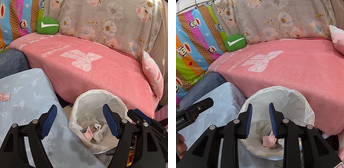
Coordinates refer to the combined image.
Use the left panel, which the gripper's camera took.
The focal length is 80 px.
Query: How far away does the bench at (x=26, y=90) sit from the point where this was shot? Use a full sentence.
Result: Along the camera's viewing axis, the bench at (x=26, y=90) is 277 mm out.
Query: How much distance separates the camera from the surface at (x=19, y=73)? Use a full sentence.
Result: In this image, the depth of the surface at (x=19, y=73) is roughly 334 mm.
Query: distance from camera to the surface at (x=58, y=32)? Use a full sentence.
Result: Measured from the camera, the surface at (x=58, y=32) is 999 mm away.
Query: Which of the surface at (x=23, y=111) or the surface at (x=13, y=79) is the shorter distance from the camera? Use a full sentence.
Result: The nearer to the camera, of the surface at (x=23, y=111) and the surface at (x=13, y=79), is the surface at (x=23, y=111).
